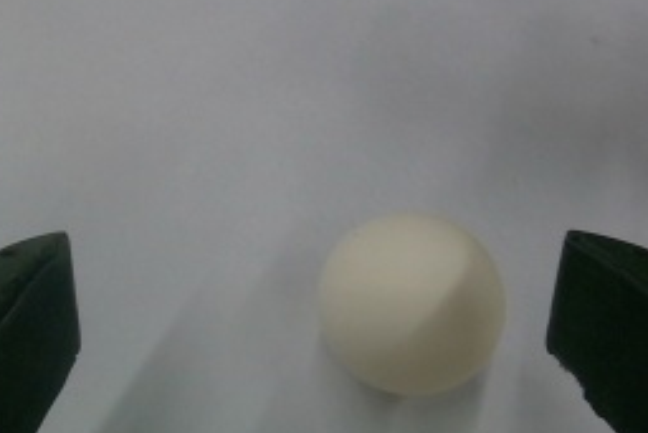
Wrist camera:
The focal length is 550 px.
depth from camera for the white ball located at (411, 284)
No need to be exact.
The depth is 11 centimeters.

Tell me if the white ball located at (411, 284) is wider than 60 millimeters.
no

